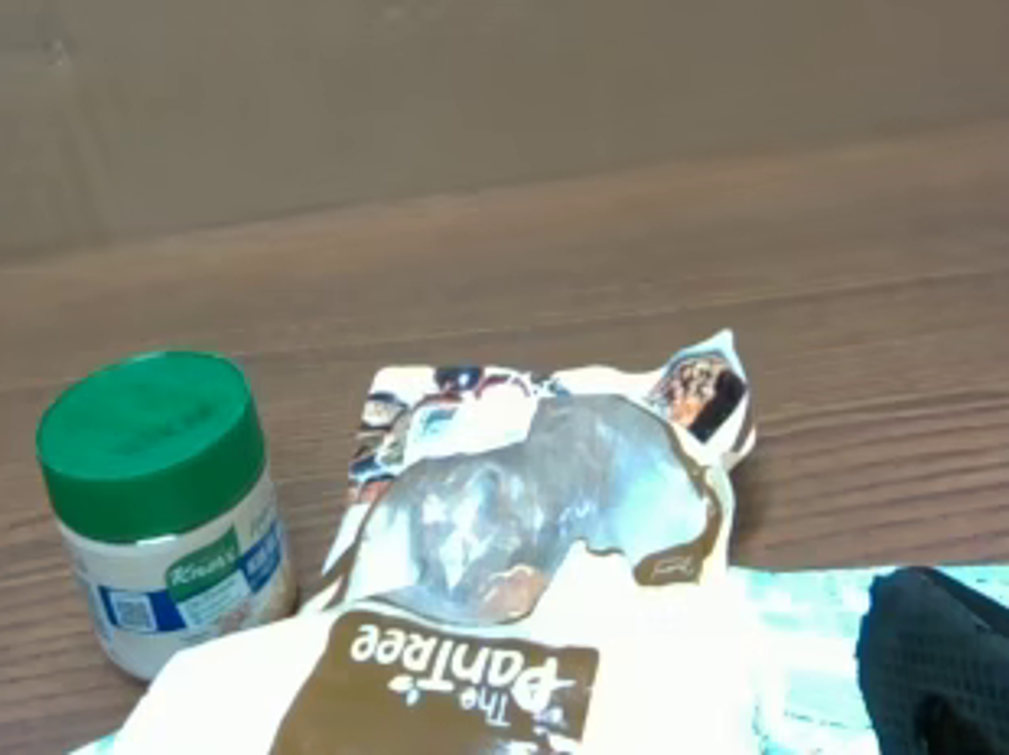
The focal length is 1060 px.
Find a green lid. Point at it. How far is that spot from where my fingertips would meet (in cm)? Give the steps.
Where the fingertips would meet: at (362, 616), depth ≈ 9.5 cm
Green lid: at (148, 444), depth ≈ 29.9 cm
Ahead = object depth - fingertip depth = 29.9 - 9.5 = 20.4 cm
Right of the fingertips ≈ -6.1 cm
Down from the fingertips ≈ 2.6 cm
Distance = √(ahead² + right² + down²) = √(20.4² + (-6.1)² + 2.6²) = 21.5 cm
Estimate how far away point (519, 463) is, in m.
0.35
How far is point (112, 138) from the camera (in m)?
0.63
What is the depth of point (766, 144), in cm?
63.2
